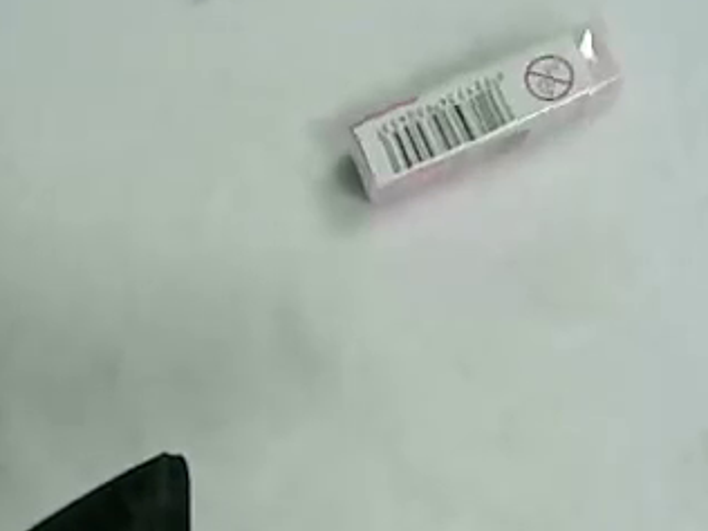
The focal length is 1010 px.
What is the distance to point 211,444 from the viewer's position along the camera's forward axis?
230 millimetres

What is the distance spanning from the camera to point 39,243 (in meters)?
0.242

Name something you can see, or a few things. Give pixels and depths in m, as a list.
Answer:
- small pink box [482,117]: 0.239 m

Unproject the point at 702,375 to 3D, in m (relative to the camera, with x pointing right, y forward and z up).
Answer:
(0.076, 0.230, -0.024)

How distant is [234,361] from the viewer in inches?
9.23

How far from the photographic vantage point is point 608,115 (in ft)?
0.801

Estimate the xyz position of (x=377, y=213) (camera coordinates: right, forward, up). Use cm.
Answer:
(0.5, 24.1, 1.2)

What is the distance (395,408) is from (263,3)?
0.105 meters

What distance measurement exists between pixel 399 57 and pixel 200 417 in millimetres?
99

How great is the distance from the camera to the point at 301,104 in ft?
0.814

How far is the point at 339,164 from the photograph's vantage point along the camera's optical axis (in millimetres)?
244

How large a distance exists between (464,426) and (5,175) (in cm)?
12.7

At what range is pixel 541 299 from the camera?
235 mm

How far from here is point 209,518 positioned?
0.744 ft

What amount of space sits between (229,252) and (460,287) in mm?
55
